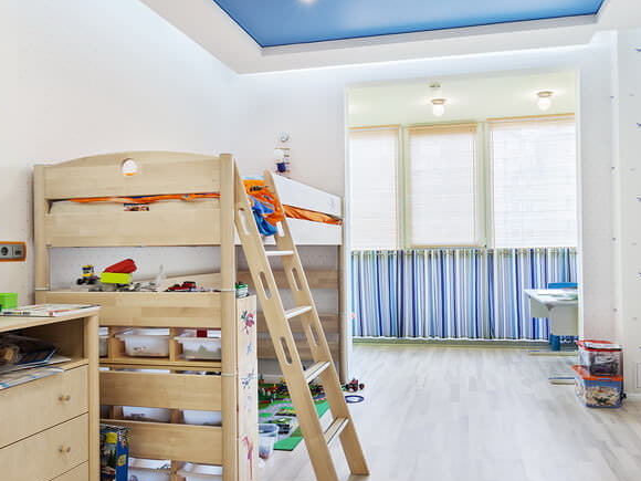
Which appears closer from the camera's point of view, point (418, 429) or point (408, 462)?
point (408, 462)

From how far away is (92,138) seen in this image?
2939 millimetres

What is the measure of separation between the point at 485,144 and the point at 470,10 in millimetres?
2709

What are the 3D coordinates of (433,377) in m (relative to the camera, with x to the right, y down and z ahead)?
(0.95, 1.13, 4.48)

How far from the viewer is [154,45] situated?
3522mm

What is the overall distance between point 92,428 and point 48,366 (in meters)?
0.31

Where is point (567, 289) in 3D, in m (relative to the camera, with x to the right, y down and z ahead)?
(2.36, 0.46, 5.04)

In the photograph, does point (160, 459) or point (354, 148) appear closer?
point (160, 459)

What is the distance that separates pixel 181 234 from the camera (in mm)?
2328

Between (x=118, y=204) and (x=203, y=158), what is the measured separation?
45 cm

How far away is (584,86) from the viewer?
391 cm

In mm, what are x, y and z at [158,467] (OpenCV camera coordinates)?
(-695, 978, 2428)

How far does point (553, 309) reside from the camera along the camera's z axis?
4.33 meters

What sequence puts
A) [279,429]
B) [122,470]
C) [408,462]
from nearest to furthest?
1. [122,470]
2. [408,462]
3. [279,429]

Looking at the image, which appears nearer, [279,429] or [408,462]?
[408,462]

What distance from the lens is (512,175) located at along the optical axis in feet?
18.8

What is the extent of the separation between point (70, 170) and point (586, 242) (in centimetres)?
347

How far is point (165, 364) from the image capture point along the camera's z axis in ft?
7.81

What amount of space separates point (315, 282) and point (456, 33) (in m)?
2.19

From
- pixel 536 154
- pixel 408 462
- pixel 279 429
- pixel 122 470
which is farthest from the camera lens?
pixel 536 154

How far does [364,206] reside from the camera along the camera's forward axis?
6176 mm

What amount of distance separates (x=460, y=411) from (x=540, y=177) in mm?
3134

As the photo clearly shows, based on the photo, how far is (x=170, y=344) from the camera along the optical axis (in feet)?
7.78
